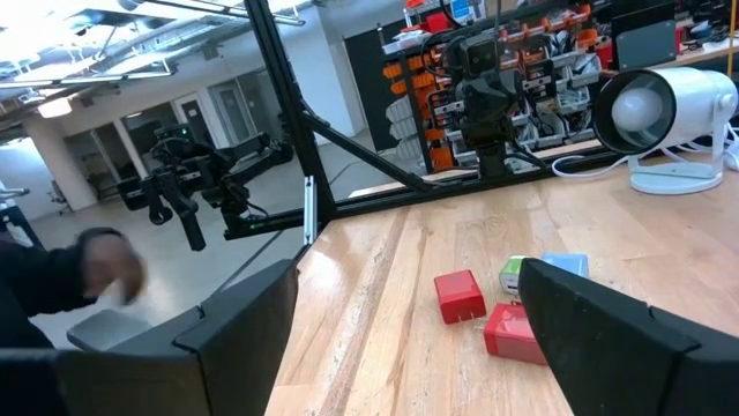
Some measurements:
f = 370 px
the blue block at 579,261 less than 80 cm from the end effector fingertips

yes

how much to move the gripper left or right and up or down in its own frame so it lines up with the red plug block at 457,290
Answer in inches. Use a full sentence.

To line the gripper up with the red plug block at 457,290 in its own frame, it should move 3.2 in right and 6.5 in down.

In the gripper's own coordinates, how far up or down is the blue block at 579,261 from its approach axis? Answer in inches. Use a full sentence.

The gripper's vertical error to the blue block at 579,261, expressed in its own frame, is 5.0 in down.

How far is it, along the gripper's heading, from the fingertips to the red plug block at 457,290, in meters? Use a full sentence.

Measured along the approach axis, the fingertips are short of the red plug block at 457,290 by 0.244 m.

